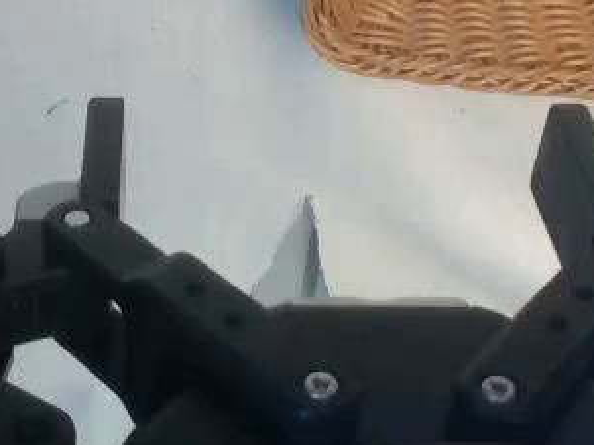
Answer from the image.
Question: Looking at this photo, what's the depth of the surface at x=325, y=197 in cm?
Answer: 70.9

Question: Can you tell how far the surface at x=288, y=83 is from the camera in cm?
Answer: 65.2

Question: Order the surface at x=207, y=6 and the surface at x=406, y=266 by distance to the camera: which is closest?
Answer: surface at x=207, y=6

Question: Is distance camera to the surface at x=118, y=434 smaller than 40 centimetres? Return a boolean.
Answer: false

